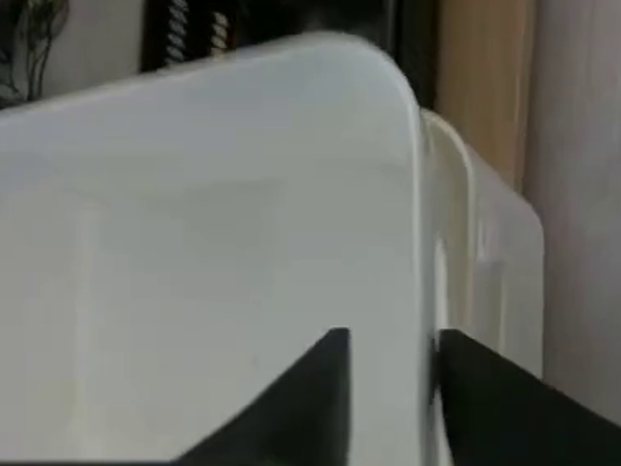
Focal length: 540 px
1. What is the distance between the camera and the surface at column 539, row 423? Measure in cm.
6.4
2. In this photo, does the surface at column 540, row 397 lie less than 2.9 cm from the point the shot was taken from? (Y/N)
N
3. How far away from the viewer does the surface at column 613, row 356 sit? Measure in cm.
26.2
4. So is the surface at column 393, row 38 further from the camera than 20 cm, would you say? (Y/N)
Y
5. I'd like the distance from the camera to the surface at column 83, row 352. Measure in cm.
26.8
